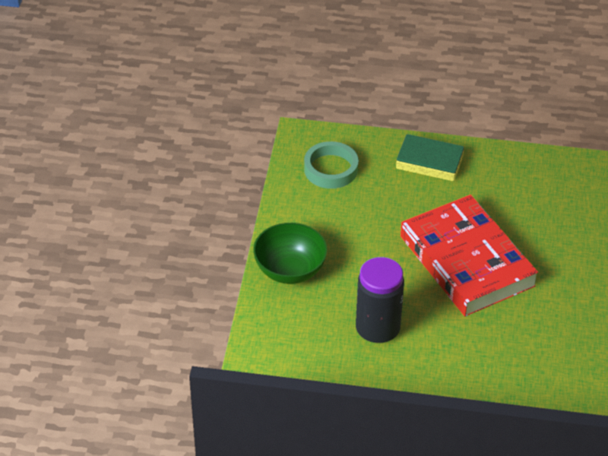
Operator: What's the distance from my viewpoint to point column 437, row 251?
Robot: 2.43 m
Operator: What's the distance from my viewpoint to the bowl near column 289, row 252?
Robot: 2.47 m
Operator: What's the distance from my viewpoint to point column 264, row 248?
Robot: 2.45 m
Operator: What's the distance from my viewpoint to the jar near column 379, row 299?
Robot: 2.26 m
Operator: What's the distance from my viewpoint to the book near column 468, row 254?
Robot: 2.43 m
